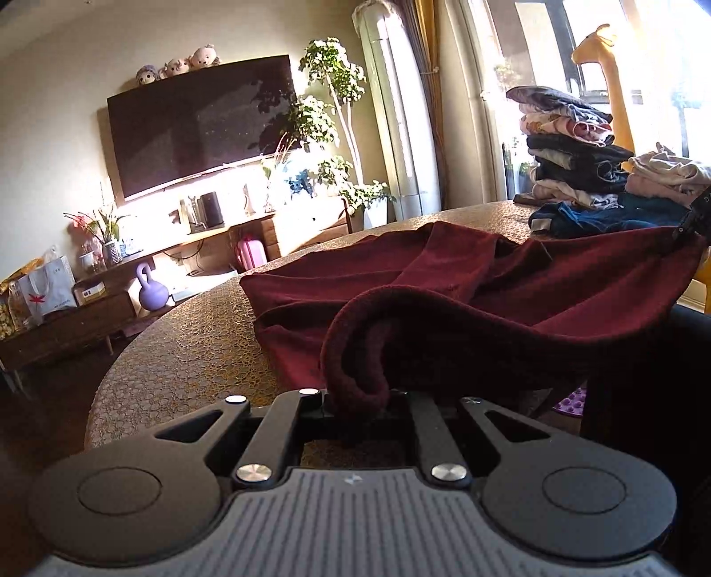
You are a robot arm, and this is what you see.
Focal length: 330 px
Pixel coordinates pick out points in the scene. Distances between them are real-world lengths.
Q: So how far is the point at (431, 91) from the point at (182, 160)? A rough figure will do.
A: 1.7 metres
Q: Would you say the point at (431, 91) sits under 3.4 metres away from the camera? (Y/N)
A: Y
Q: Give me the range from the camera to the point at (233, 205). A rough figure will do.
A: 1.9 metres
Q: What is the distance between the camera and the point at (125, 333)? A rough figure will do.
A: 1.7 metres
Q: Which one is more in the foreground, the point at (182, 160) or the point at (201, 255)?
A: the point at (182, 160)
